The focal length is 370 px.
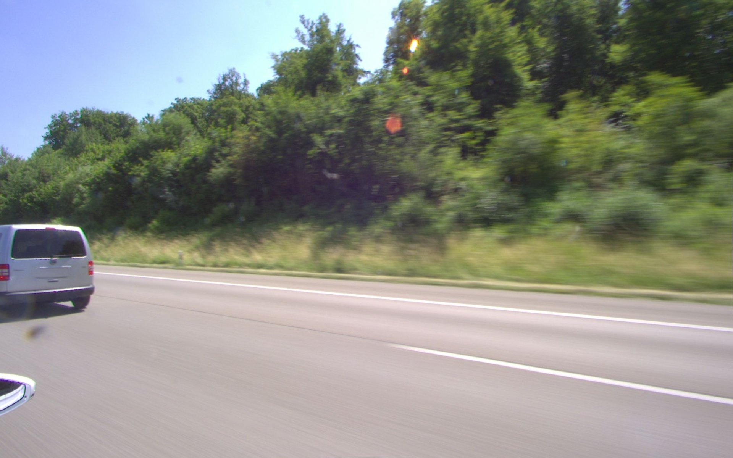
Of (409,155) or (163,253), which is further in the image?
(163,253)

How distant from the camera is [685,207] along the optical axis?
14542mm

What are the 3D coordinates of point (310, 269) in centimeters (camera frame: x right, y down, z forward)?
(-282, 161, 1871)

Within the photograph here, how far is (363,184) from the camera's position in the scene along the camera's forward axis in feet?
85.5

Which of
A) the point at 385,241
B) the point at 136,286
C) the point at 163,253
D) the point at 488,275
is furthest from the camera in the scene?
the point at 163,253

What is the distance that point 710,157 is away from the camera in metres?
16.8

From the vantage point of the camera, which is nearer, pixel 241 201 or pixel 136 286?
pixel 136 286

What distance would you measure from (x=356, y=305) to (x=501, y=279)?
23.7 ft

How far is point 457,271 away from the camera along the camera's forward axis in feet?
48.7

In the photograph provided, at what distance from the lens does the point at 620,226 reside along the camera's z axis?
14.3 metres

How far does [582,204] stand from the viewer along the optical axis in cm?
1576

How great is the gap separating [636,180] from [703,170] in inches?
92.1

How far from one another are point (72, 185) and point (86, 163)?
3.34 m

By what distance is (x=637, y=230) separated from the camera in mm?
14058

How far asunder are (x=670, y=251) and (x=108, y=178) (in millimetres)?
47874

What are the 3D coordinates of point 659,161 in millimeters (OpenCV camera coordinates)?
(14471, -3568, 18572)

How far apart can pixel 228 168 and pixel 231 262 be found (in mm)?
12076

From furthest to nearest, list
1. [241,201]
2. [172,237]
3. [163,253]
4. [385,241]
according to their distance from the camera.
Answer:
1. [241,201]
2. [172,237]
3. [163,253]
4. [385,241]

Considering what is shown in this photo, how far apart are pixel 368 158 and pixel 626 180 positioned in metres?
13.8

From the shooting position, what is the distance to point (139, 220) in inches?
1425

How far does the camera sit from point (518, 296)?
10332 millimetres

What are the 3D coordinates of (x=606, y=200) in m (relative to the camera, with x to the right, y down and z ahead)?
(9.67, -1.36, 15.11)

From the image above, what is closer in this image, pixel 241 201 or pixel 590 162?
pixel 590 162
